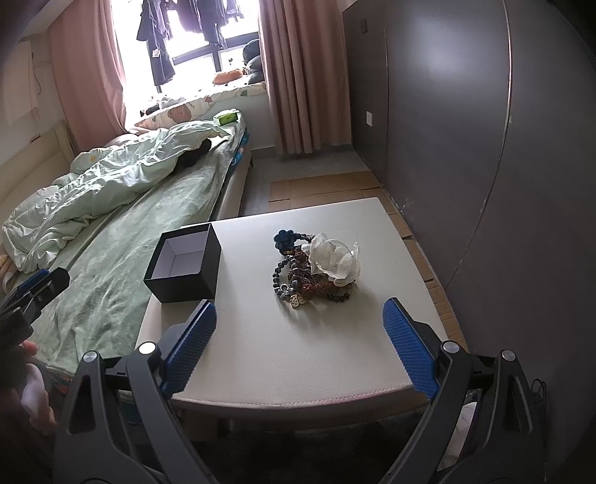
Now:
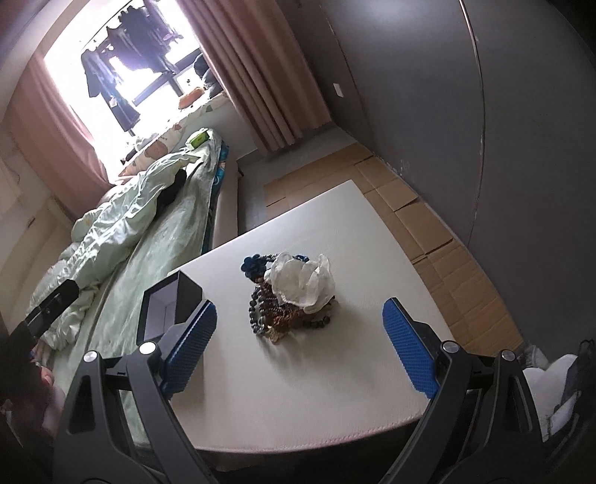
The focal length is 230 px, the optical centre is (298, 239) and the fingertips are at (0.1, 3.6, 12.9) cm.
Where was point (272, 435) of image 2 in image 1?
[282, 391]
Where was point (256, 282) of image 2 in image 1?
[284, 253]
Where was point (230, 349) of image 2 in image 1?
[249, 309]
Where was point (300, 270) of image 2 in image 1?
[333, 251]
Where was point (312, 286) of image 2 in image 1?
[344, 264]
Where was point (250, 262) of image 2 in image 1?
[284, 235]
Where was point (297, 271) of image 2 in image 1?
[331, 251]
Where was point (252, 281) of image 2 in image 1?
[280, 252]
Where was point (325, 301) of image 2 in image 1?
[350, 280]
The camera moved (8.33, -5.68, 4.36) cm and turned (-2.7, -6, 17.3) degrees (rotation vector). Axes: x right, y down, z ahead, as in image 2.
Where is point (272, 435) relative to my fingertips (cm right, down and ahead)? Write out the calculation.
Same point in image 1: (282, 391)
Lens distortion: too large to triangulate
Estimated depth ≈ 18.0 cm
Right of the camera ≈ -2.9 cm
Down from the camera ≈ 21.4 cm
Offset = (right, down, depth) - fingertips = (-2.9, 21.4, 18.0) - (0.1, 3.6, 12.9) = (-3.0, 17.8, 5.1) cm
Between the fingers? no
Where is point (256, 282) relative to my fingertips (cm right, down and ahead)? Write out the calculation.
Same point in image 1: (284, 253)
Lens distortion: small
Without the rotation = (284, 253) rotated by (2.7, 6, -17.3) degrees = (311, 242)
Parallax in x = 311 - 256 = 55 px
Pixels from centre = 311 - 298 = 13 px
Depth = (focal length * move right - pixels from centre * move ahead) / parallax = (230 * 8.33 - 13 * 4.36) / 55 = (1915.9 - 56.68) / 55 = 1859.22 / 55 = 33.8 cm
Right of the camera ≈ -6.4 cm
Down from the camera ≈ 6.5 cm
Offset = (right, down, depth) - fingertips = (-6.4, 6.5, 33.8) - (0.1, 3.6, 12.9) = (-6.5, 2.9, 20.9) cm
Between the fingers? no
